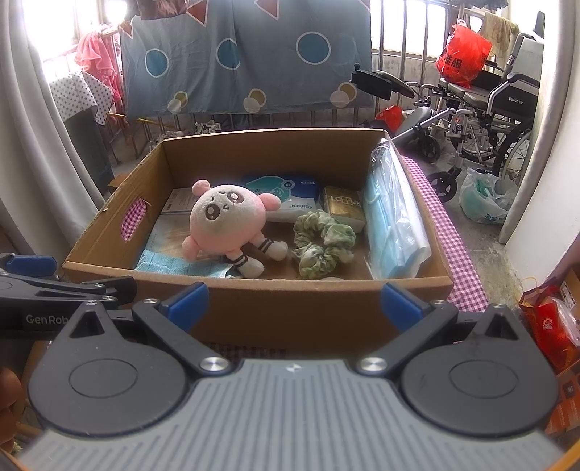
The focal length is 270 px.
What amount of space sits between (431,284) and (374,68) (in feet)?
5.694

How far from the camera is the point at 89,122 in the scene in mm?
1145

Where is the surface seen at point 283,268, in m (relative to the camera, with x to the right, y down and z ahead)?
(-0.014, 0.058, 0.345)

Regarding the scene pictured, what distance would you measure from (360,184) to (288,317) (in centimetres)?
28.5

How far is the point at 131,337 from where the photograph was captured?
70 mm

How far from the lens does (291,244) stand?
1.213ft

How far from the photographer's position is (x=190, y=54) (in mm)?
1460

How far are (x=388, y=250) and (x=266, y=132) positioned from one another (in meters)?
0.256

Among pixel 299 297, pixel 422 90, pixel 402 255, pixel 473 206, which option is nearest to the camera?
pixel 299 297

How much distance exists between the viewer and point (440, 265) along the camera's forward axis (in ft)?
0.658

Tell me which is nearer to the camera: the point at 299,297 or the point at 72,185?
the point at 299,297

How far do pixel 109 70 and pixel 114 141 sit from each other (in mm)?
601

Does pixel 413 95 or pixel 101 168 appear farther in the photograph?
pixel 101 168

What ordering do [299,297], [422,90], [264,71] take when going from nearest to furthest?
[299,297], [422,90], [264,71]

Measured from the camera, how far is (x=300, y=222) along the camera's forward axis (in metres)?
0.357

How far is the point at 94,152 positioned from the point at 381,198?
1615mm

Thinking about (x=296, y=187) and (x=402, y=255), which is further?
(x=296, y=187)

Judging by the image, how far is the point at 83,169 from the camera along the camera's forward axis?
39.78 inches

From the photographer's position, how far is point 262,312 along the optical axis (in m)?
0.210

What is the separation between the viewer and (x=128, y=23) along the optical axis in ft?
4.133

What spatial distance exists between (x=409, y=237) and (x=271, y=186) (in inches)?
9.27

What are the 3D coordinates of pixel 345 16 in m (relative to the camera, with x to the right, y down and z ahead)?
(0.306, -1.230, 1.250)

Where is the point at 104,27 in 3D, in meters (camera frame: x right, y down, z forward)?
(-1.502, -1.555, 1.314)
